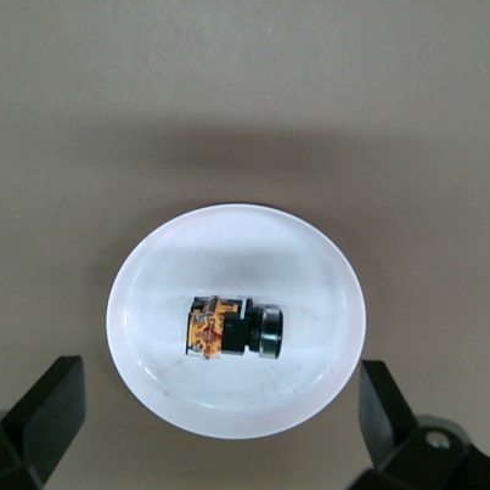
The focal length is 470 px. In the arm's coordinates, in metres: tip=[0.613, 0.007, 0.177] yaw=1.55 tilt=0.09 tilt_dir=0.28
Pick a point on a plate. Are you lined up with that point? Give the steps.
Plate: at (238, 252)
Spot straight below the gripper: (232, 233)
Error right in the picture ~ 0.004 m
Error up in the picture ~ -0.015 m
Picture right, in the arm's axes = (cos(yaw), sin(yaw)) = (cos(1.55), sin(1.55)) = (0.021, 1.000)
Picture up, in the arm's axes = (-sin(yaw), cos(yaw)) = (-1.000, 0.021)
Move = error right * picture right + error up * picture up = 0.004 * (0.021, 1.000) + (-0.015) * (-1.000, 0.021) = (0.015, 0.004) m
Target = tip + move = (0.613, 0.007) + (0.015, 0.004) = (0.628, 0.011) m
Distance to move = sqrt(0.015**2 + 0.004**2) = 0.016 m
Lined up (within 0.02 m)? 0.016 < 0.02, so yes
